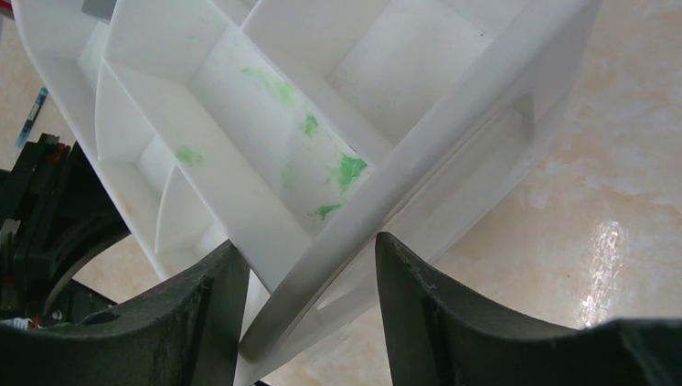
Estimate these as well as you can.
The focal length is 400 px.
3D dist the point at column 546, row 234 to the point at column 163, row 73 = 0.29 meters
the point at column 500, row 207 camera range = 0.32 meters
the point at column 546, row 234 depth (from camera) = 0.31 meters
